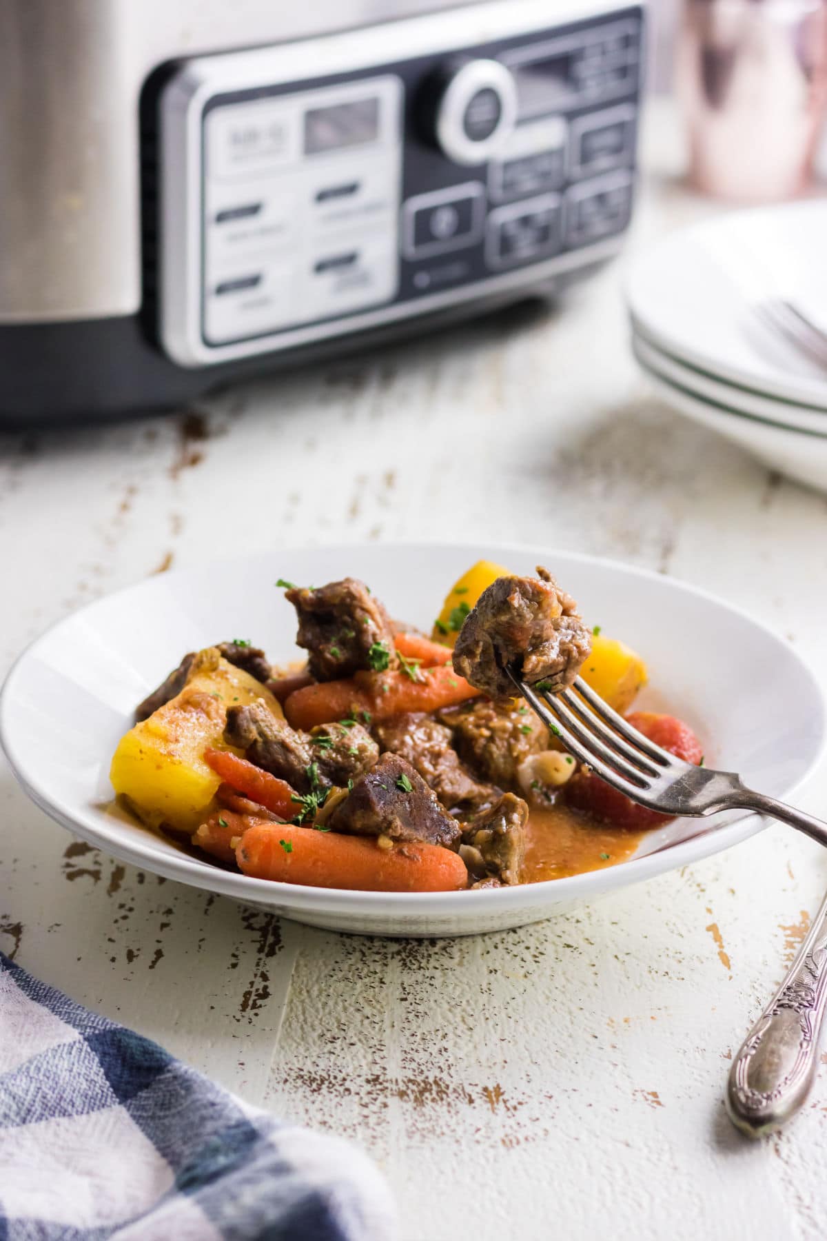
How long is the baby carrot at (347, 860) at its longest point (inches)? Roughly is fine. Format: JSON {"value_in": 2}
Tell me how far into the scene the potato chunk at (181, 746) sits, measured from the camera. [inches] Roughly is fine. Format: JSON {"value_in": 22}
